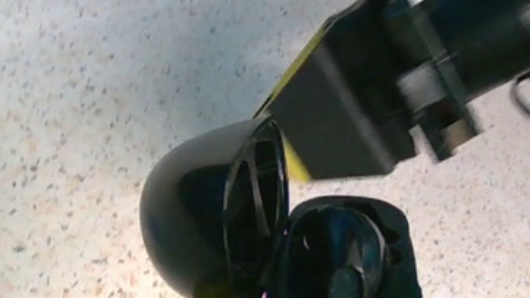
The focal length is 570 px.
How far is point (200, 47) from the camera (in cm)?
37.2
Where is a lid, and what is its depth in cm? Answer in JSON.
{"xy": [216, 198], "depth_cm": 7.0}
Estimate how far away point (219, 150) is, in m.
0.080
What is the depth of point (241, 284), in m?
0.074
